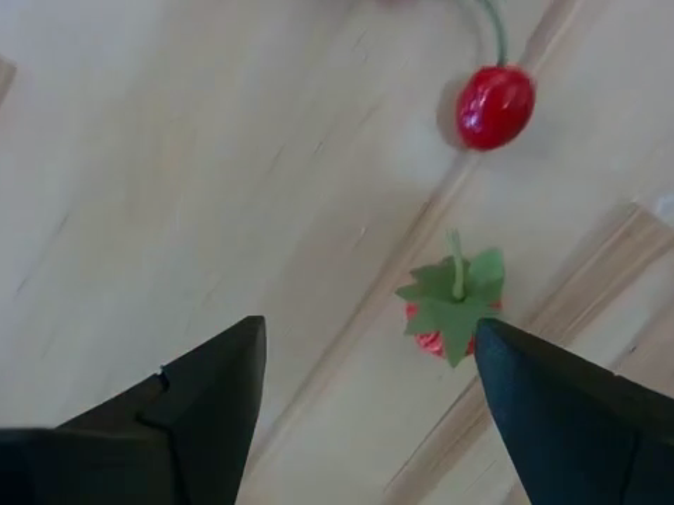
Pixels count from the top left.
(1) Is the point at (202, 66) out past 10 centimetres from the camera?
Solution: Yes
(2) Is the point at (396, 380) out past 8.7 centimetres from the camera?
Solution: Yes
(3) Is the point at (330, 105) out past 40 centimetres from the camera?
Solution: No
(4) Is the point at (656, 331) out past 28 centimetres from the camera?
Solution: No
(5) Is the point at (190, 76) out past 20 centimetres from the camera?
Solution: No
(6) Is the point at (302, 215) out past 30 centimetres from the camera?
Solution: No
